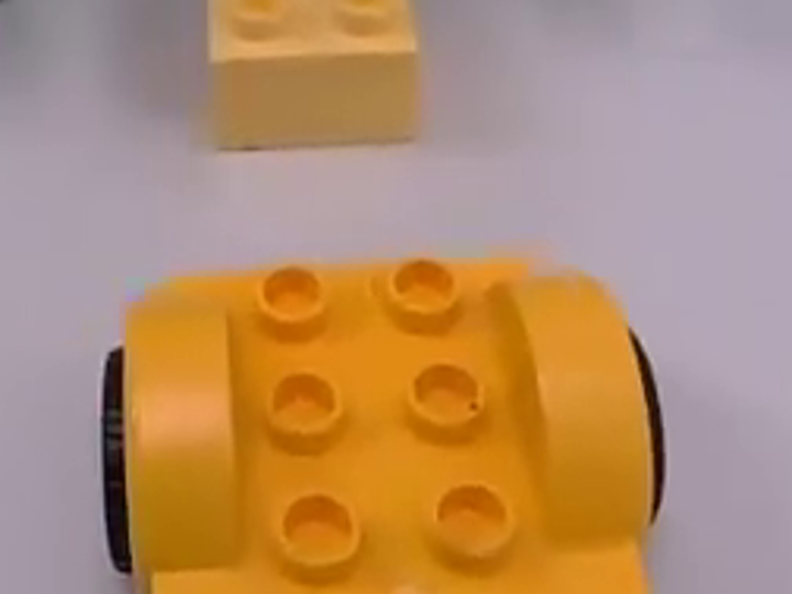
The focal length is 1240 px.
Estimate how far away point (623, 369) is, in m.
0.131
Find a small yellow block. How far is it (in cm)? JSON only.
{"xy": [312, 23], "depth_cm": 19.0}
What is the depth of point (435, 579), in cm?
12.7
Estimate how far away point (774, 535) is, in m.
0.151
